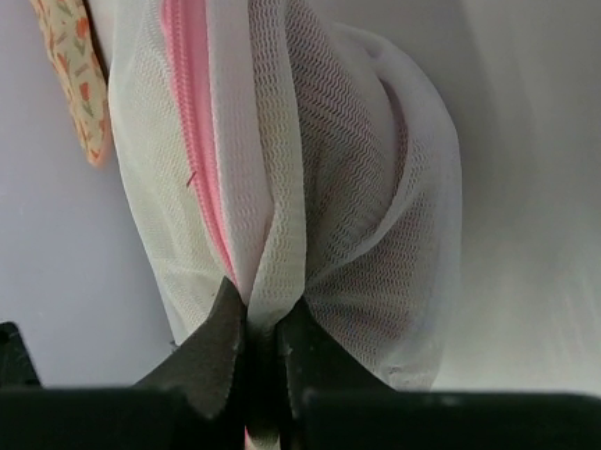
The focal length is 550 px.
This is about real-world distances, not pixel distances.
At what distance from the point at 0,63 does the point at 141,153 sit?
0.73 meters

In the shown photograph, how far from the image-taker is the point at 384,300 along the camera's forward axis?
0.466 feet

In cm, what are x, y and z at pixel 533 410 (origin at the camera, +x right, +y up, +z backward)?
(1.4, -1.1, -3.4)

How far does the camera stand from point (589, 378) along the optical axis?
147 millimetres

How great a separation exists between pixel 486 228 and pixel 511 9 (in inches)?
2.43

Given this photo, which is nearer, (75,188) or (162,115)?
(162,115)

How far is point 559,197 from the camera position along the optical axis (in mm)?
137

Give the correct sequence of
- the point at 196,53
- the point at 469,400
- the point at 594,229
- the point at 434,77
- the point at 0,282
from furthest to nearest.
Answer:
1. the point at 0,282
2. the point at 434,77
3. the point at 594,229
4. the point at 196,53
5. the point at 469,400

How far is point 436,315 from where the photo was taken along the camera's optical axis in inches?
6.14

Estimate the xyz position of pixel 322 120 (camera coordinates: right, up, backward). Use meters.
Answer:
(0.005, 0.025, -0.128)

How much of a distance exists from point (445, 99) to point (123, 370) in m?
0.75

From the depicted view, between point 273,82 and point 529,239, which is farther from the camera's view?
point 529,239

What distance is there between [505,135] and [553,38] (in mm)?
28

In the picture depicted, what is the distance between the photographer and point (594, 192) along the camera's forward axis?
12.9cm

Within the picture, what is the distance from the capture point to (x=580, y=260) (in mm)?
137

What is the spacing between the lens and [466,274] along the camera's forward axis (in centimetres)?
17.7

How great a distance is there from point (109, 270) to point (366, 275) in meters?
0.72

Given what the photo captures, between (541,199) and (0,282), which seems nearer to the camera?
(541,199)

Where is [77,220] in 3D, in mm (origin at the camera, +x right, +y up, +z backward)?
(-326, 7, -776)

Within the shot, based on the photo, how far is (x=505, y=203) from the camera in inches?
6.04

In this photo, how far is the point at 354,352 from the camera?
0.14m

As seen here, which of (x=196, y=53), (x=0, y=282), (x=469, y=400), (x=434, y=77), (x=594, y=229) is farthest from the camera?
(x=0, y=282)

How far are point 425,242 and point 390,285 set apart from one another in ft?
0.05
